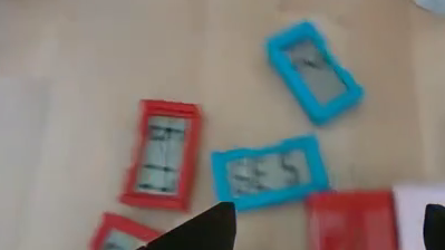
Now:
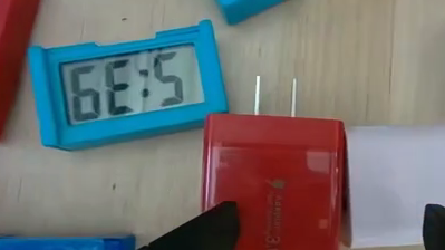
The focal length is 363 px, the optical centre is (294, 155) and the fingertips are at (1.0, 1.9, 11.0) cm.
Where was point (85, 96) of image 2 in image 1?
[240, 180]
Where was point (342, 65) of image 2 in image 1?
[388, 145]
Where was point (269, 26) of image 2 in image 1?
[340, 125]
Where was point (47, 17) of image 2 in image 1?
[208, 130]
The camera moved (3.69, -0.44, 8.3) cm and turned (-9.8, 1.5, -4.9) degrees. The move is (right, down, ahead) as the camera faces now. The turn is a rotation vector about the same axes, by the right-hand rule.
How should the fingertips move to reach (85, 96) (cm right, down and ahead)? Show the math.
In image 1: (240, 180)
Lens distortion: small
With the camera's turn undone = (240, 180) rotated by (9.8, -1.5, 4.9) degrees = (231, 113)
Shift in x = 231 − 85 = 146 px
Pixels from centre = 231 − 294 = -63 px
Depth = (focal length × move right − pixels from centre × move ahead) / shift = (363 × 3.69 − (-63) × 8.3) / 146 = (1339.47 − (-522.9)) / 146 = 1862.37 / 146 = 12.8 cm
Right of the camera = (x − centre x) × depth / focal length = (85 − 294) × 12.8 / 363 = -7.4 cm
Down from the camera = (y − centre y) × depth / focal length = (96 − 155) × 12.8 / 363 = -2.1 cm
Offset = (right, down, depth) − fingertips = (-7.4, -2.1, 12.8) − (1.0, 1.9, 11.0) = (-8.4, -4.0, 1.8) cm
Between the fingers? no
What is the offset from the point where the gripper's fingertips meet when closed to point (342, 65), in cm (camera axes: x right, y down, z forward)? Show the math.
In image 1: (388, 145)
Lens distortion: small
With the camera's turn undone = (388, 145) rotated by (9.8, -1.5, 4.9) degrees = (383, 90)
Shift in x = 383 − 342 = 41 px
Pixels from centre = 383 − 294 = 89 px
Depth = (focal length × move right − pixels from centre × move ahead) / shift = (363 × 3.69 − 89 × 8.3) / 41 = (1339.47 − 738.7) / 41 = 600.77 / 41 = 14.7 cm
Right of the camera = (x − centre x) × depth / focal length = (342 − 294) × 14.7 / 363 = 1.9 cm
Down from the camera = (y − centre y) × depth / focal length = (65 − 155) × 14.7 / 363 = -3.6 cm
Offset = (right, down, depth) − fingertips = (1.9, -3.6, 14.7) − (1.0, 1.9, 11.0) = (0.9, -5.5, 3.7) cm
Between the fingers? no
